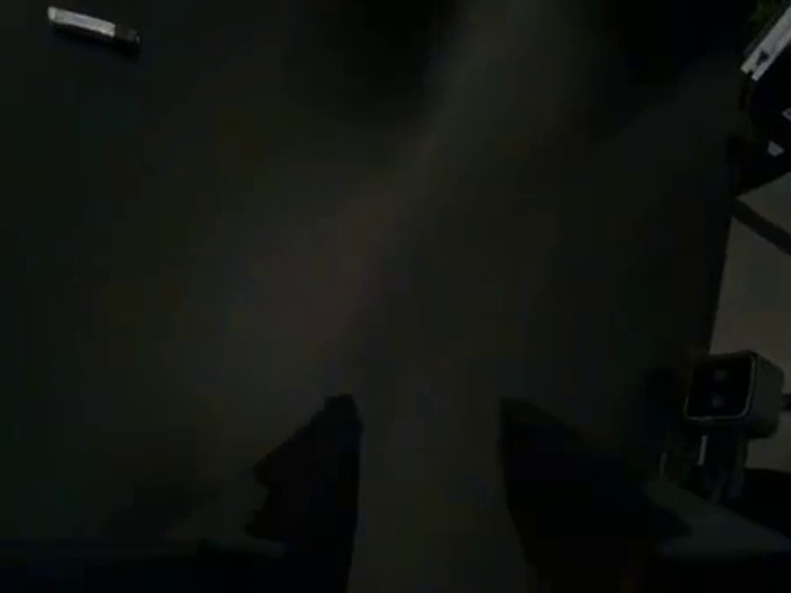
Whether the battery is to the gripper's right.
no

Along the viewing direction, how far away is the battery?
Estimated at 302 mm.

